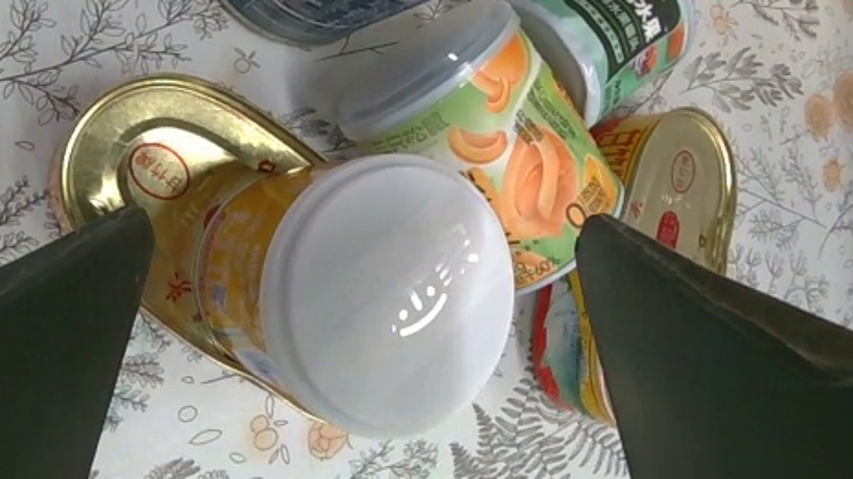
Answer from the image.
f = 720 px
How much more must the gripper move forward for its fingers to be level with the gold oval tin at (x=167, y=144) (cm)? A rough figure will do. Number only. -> 5
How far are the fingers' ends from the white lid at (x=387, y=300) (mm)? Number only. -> 24
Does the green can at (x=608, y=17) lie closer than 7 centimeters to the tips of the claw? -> No
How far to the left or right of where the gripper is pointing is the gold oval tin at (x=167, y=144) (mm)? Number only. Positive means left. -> +58
